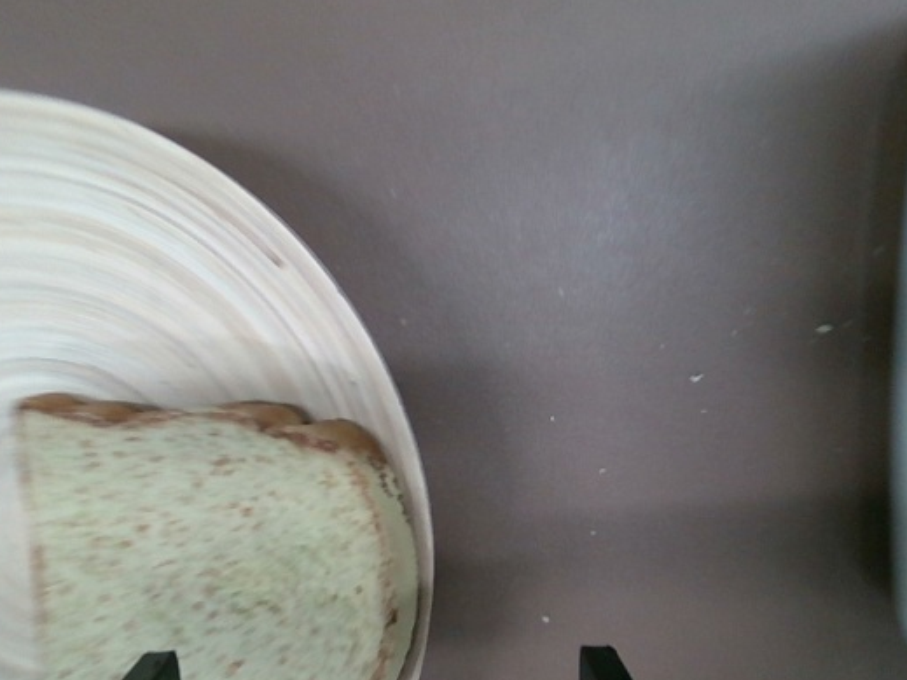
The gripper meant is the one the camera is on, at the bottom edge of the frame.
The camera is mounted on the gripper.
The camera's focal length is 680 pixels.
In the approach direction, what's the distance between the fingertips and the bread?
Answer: ~6.4 cm
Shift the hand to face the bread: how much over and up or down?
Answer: Left 5.2 cm, up 1.2 cm
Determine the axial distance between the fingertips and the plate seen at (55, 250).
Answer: ~8.2 cm
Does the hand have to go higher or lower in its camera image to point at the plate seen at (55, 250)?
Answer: Up
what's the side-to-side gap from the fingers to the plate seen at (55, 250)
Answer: Left 11.6 cm
